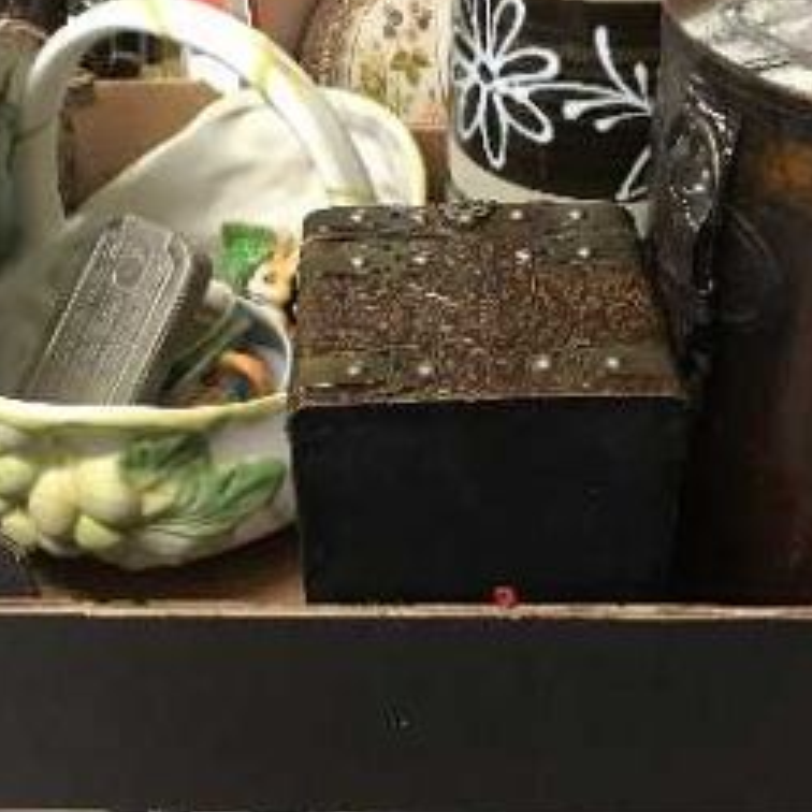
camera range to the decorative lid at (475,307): 38.1 inches.
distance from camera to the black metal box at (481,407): 36.2 inches.
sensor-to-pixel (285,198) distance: 51.2 inches.
